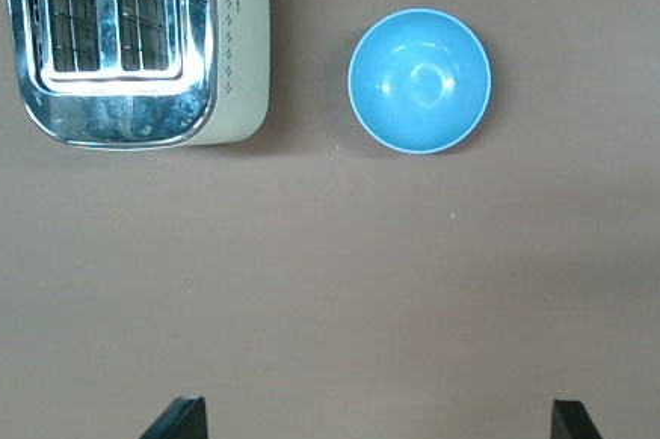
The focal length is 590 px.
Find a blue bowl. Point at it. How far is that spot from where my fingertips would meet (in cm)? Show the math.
Where the fingertips would meet: pixel (378, 435), depth ≈ 16.4 cm
Blue bowl: pixel (419, 79), depth ≈ 60.0 cm
Ahead = object depth − fingertip depth = 60.0 − 16.4 = 43.6 cm
Right of the fingertips ≈ 1.4 cm
Down from the fingertips ≈ -20.1 cm
Straight-line distance = √(ahead² + right² + down²) = √(43.6² + 1.4² + (-20.1)²) = 48.0 cm
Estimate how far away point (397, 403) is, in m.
0.656
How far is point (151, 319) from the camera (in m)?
0.646
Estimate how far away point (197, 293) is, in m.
0.642
